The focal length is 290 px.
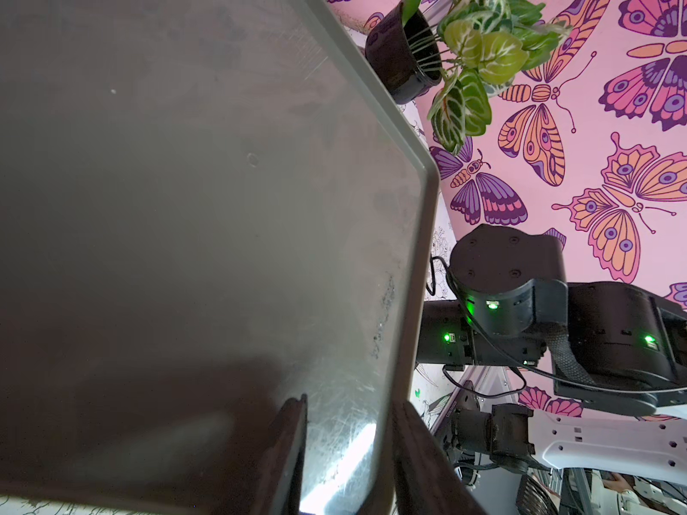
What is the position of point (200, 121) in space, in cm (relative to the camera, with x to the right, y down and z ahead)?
(-4.9, -4.4, 10.1)

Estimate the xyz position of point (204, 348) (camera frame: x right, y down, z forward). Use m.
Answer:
(-0.042, 0.026, 0.089)

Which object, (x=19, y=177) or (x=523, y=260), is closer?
(x=19, y=177)

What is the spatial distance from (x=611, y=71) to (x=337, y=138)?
2.172 ft

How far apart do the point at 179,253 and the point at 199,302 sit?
15 millimetres

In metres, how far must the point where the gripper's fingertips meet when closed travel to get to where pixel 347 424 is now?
0.031

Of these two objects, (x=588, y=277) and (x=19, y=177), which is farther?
(x=588, y=277)

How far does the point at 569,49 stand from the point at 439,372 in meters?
0.635

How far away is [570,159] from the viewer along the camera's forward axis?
57.4 centimetres

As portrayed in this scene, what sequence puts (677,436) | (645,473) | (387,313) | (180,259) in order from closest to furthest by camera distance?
(180,259)
(387,313)
(677,436)
(645,473)

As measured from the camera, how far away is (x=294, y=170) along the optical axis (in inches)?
5.00

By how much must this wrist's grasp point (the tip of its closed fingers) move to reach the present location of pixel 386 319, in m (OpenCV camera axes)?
(0.019, -0.018, 0.055)

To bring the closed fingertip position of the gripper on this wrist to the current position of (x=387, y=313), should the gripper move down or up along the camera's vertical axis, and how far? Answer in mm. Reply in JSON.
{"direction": "up", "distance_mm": 21}

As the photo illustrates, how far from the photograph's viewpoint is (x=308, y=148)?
0.136 metres

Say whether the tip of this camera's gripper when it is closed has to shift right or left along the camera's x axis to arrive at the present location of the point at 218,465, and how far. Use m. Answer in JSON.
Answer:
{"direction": "left", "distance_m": 0.039}

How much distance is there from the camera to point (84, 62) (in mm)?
81

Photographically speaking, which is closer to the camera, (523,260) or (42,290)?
(42,290)

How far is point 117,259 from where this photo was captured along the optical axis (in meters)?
0.078

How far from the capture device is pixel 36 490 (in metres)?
0.061

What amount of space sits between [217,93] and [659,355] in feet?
0.984

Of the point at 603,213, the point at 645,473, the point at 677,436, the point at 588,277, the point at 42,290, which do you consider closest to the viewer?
the point at 42,290

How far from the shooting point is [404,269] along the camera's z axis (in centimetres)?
17.1

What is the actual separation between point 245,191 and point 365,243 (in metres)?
0.066

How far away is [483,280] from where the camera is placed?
7.72 inches

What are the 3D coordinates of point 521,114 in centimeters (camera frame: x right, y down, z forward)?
(38.9, -29.3, 61.2)

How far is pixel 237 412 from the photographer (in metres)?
0.092

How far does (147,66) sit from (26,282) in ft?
0.222
